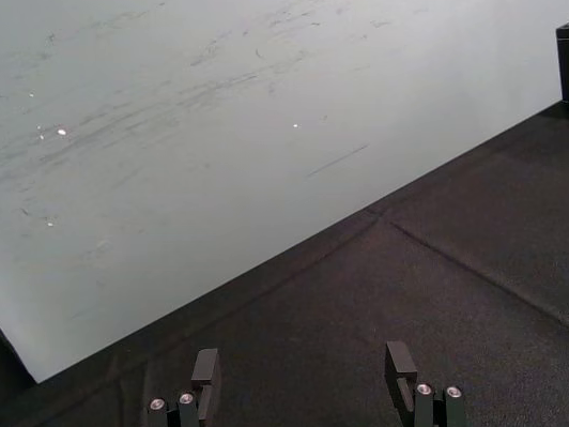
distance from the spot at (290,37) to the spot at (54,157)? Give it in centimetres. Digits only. 38
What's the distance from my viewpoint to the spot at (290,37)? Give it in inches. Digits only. 24
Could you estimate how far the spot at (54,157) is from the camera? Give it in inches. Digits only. 24
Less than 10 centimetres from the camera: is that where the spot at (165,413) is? Nope.
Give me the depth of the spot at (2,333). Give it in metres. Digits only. 0.64
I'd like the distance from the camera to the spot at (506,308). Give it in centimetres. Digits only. 33
